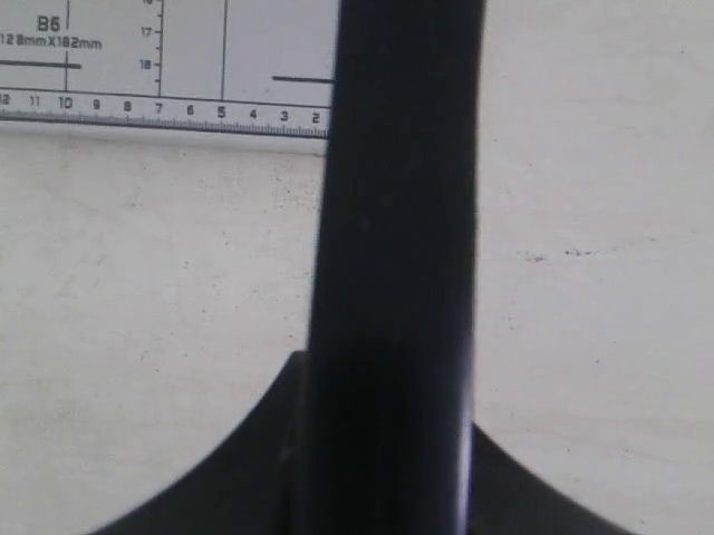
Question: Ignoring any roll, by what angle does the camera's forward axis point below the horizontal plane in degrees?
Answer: ~82°.

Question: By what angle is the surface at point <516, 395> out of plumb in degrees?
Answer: ~90°.

